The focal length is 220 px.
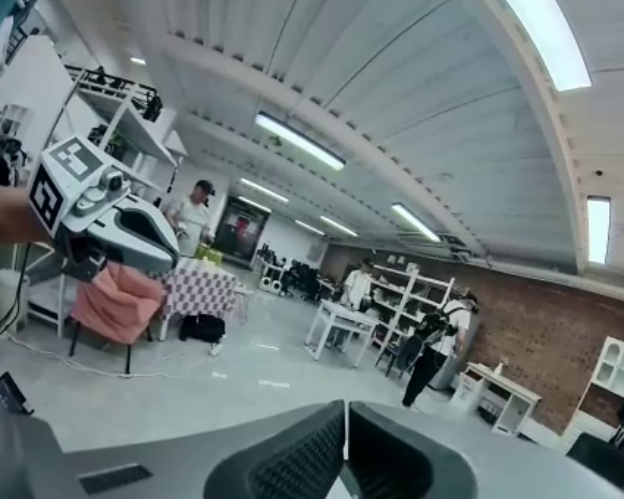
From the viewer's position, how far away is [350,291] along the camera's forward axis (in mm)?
3962

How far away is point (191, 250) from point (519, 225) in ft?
15.901

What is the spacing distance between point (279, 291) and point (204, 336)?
4.334 meters

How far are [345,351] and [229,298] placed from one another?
245.6cm

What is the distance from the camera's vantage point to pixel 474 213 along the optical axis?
3.120m

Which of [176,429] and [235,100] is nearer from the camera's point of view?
[176,429]

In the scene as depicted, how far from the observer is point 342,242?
23.450ft

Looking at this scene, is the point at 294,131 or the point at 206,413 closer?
the point at 206,413

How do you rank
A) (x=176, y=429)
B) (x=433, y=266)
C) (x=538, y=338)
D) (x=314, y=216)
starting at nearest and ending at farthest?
(x=176, y=429) < (x=538, y=338) < (x=433, y=266) < (x=314, y=216)

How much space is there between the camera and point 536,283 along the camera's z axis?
9.210 feet

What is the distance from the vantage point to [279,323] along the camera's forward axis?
4.333m

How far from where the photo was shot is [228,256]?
6864 mm

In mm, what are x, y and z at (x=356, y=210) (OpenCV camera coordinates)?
(1150, -1056, 5873)

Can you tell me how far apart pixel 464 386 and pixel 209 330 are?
4.068m

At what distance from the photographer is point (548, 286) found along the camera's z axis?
2586 mm

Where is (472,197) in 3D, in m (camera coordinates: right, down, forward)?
(2.315, -0.872, 2.803)

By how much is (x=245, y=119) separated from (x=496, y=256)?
5.702 m

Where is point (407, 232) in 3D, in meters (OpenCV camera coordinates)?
(2.482, -0.505, 5.532)

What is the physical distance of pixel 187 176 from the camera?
669.2cm

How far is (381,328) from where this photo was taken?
211.11 inches

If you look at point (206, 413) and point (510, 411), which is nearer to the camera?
point (206, 413)

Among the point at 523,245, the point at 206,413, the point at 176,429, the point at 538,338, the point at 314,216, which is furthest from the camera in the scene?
the point at 314,216

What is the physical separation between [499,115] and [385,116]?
48.10 inches
